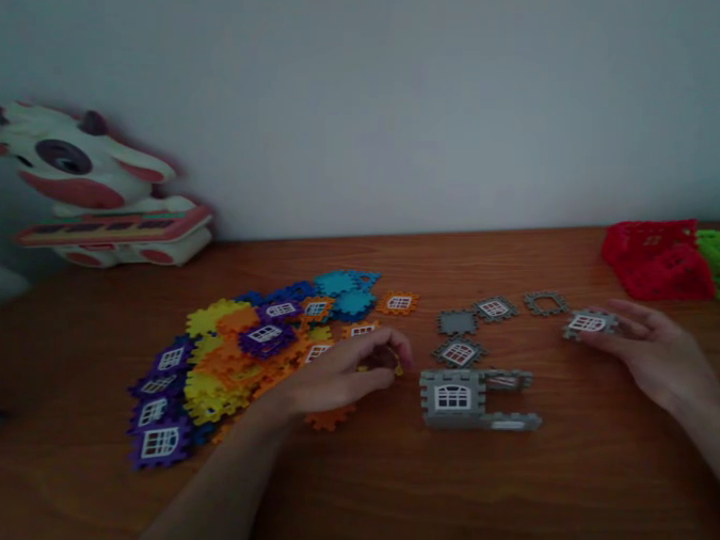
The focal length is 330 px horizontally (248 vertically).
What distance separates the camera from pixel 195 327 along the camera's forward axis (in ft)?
1.618

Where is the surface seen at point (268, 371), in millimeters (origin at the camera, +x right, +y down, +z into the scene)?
(-99, 153, 400)

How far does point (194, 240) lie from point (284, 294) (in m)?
0.252

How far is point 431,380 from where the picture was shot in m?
0.257

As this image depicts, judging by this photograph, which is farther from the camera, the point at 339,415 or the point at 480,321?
the point at 480,321

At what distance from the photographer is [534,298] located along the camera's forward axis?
417 mm

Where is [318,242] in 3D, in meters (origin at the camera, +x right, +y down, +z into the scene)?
(-0.074, -0.070, 0.691)

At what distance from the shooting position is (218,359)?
41.7cm

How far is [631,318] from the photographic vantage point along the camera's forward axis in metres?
0.293

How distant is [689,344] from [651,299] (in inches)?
7.13

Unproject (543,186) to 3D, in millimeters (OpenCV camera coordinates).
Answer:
(495, -305, 830)

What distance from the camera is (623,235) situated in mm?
417

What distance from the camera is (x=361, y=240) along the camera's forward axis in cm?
66.8

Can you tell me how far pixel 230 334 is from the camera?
0.446 meters

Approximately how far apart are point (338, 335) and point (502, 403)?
226 mm

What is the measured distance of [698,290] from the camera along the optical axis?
0.337 m

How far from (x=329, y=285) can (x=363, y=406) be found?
249 mm

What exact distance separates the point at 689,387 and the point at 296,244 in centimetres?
65.2

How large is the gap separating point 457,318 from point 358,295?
153mm

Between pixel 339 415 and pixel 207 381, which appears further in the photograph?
pixel 207 381
